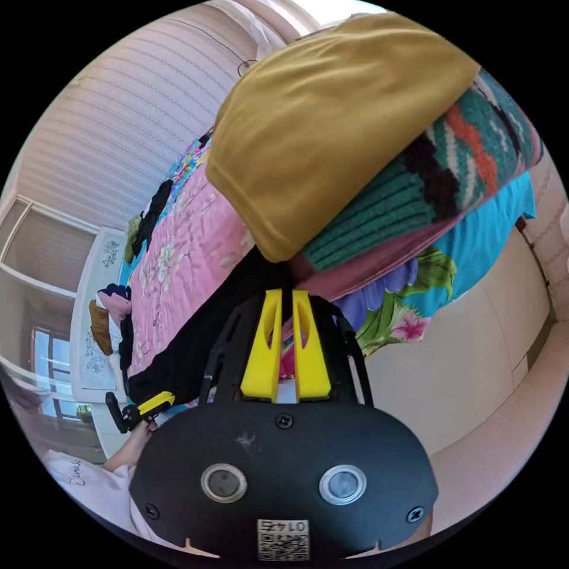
The camera sees pixel 406,322 at a depth of 17.4 cm.
The camera sees pixel 190,186 at a depth of 47.2 cm.
The camera sees pixel 380,424 at a depth of 4.0 cm.
The camera sees pixel 325,277 at a depth of 17.8 cm.
The camera sees pixel 348,265 at a depth of 16.6 cm.
The camera sees pixel 332,435 at a depth of 3.9 cm.
The direct distance between pixel 348,265 and pixel 416,191 works out to 10.7 cm.
The distance between the lens and pixel 416,191 is 6.1 cm.
